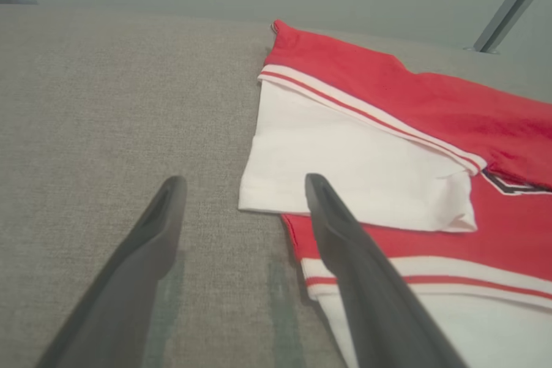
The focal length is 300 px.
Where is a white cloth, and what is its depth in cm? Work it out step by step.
Position in the image: (401, 183)
Endpoints: (252, 145), (466, 170)
Span in pixels = sqrt((466 - 252)^2 + (170 - 145)^2) = 215 px
True span: about 12.9 cm
Depth = focal length * true span / span in pixels = 300 * 12.9 / 215 = 18.0 cm
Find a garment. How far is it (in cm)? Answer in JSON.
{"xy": [514, 168], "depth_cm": 18.7}
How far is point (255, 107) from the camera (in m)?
0.213
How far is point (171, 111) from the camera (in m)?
0.200
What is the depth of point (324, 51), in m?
0.234
